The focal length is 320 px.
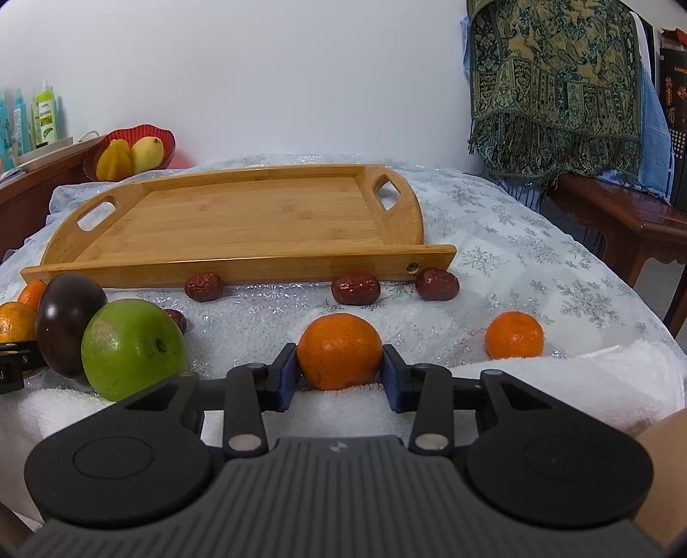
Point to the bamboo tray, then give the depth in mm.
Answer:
(241, 266), 207 mm

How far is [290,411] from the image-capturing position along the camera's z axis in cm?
13.2

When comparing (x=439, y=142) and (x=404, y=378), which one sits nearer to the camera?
(x=404, y=378)

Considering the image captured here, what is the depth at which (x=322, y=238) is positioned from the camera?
269 mm

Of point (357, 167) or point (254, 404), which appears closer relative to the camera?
point (254, 404)

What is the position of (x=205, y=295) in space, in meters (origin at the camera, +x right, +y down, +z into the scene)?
(-0.088, 0.014, 0.197)

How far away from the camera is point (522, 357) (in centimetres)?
15.2

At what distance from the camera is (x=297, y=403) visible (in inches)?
5.12

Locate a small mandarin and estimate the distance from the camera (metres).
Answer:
(338, 350), 0.123 metres

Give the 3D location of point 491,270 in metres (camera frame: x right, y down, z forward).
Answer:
(0.128, -0.003, 0.250)

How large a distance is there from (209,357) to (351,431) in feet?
0.315

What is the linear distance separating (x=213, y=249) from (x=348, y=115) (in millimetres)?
580

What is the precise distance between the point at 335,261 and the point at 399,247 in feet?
0.146

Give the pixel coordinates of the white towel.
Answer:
(558, 386)

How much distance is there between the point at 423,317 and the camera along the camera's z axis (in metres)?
0.198

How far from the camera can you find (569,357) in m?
0.169

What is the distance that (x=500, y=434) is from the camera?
0.182 feet

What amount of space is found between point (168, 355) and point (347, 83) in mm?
717

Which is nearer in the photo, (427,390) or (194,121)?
(427,390)

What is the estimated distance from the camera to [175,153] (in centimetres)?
70.4
